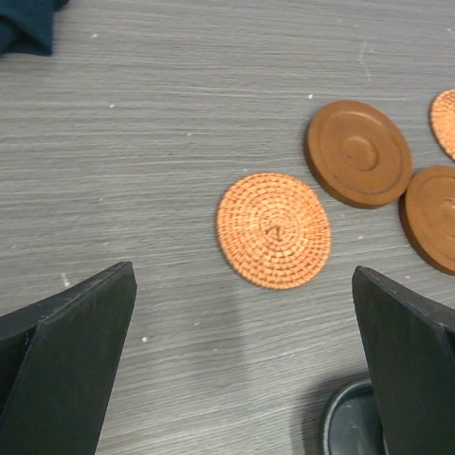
Operator: Do you know how wide the woven coaster at (x=272, y=222) is? Give it in mm.
Robot: Approximately 96 millimeters.
Operator: I want to know how far the woven coaster at (x=272, y=222) is from the camera. Give it in mm.
Robot: Approximately 300 millimeters.
